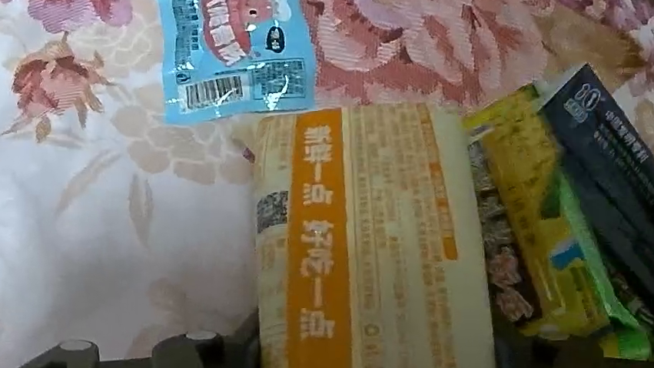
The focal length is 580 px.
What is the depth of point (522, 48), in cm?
26.8
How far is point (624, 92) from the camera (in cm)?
28.0
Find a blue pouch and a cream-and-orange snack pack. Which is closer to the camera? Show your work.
Blue pouch: pixel (230, 13), depth ≈ 22.9 cm
Cream-and-orange snack pack: pixel (373, 282), depth ≈ 12.1 cm
Comparison: 12.1 < 22.9
Closer: cream-and-orange snack pack
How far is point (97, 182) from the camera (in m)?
0.189
